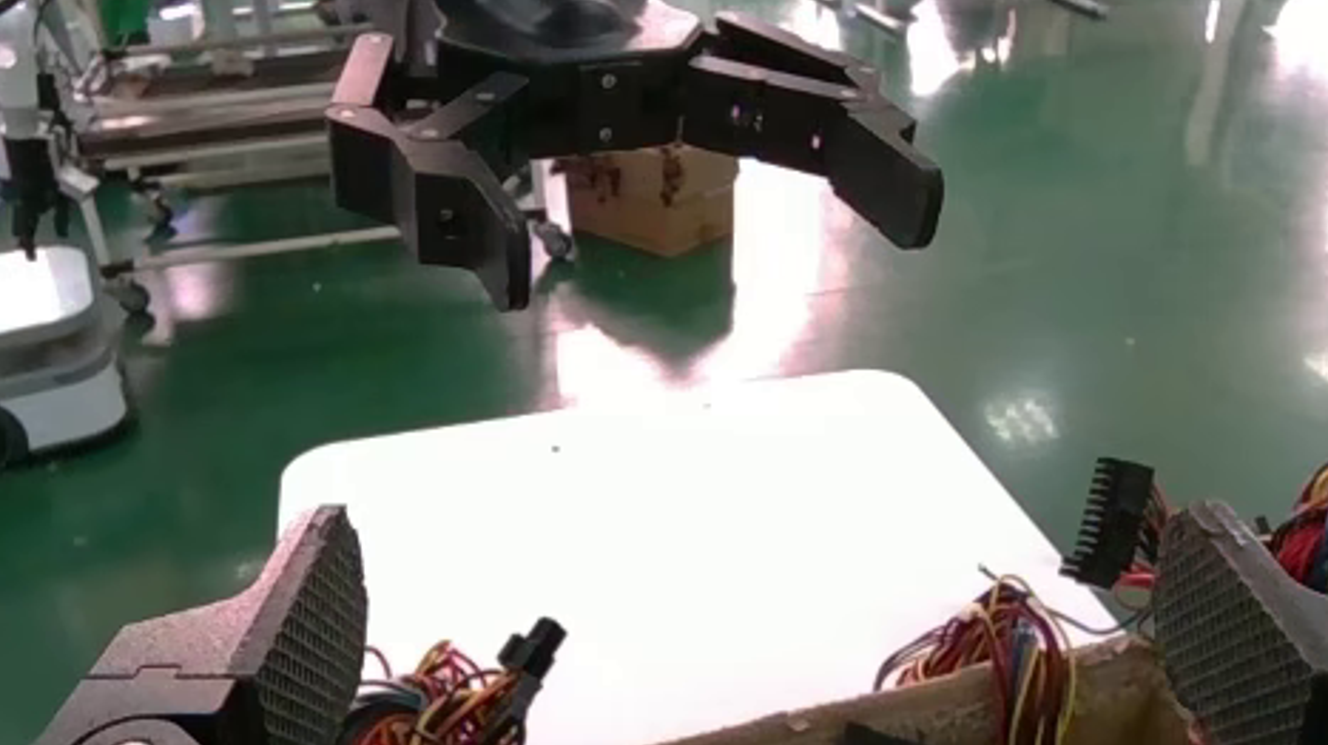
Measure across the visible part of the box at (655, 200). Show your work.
Real size ≈ 45.6 cm
Endpoints: (570, 200), (732, 200)
Size in pixels = 732 − 570 = 162 px
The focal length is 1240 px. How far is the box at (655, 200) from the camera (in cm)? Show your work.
Distance = focal length × real size ÷ size in pixels = 1240 × 45.6 ÷ 162 = 349.0 cm
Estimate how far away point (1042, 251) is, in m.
3.23
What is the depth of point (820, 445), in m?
1.08
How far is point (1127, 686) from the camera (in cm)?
44.0
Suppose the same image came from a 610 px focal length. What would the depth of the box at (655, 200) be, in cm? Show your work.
Distance = focal length × real size ÷ size in pixels = 610 × 45.6 ÷ 162 = 171.7 cm
